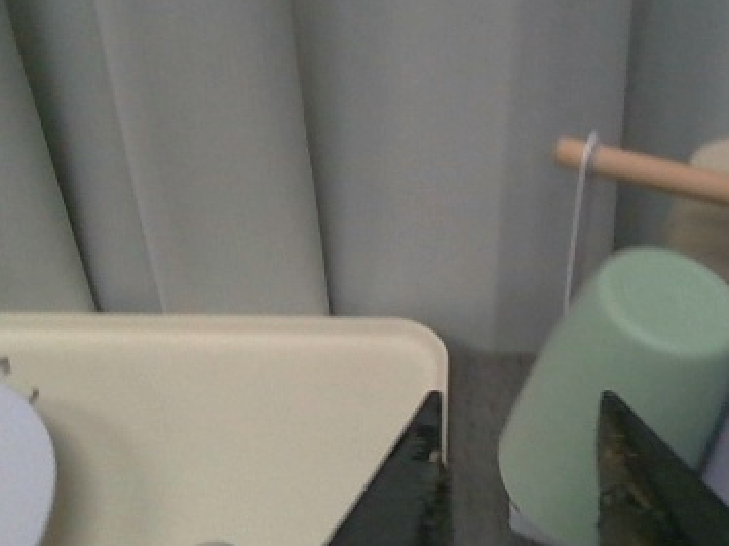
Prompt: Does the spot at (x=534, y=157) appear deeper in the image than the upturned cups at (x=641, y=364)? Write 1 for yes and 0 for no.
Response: 1

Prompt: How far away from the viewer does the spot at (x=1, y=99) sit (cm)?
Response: 44.1 cm

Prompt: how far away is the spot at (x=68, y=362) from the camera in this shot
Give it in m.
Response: 0.522 m

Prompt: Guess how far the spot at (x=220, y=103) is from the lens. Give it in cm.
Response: 42.0 cm

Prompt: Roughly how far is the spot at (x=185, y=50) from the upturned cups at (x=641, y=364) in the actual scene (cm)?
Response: 26.1 cm

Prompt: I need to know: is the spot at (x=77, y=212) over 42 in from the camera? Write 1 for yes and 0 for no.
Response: 0

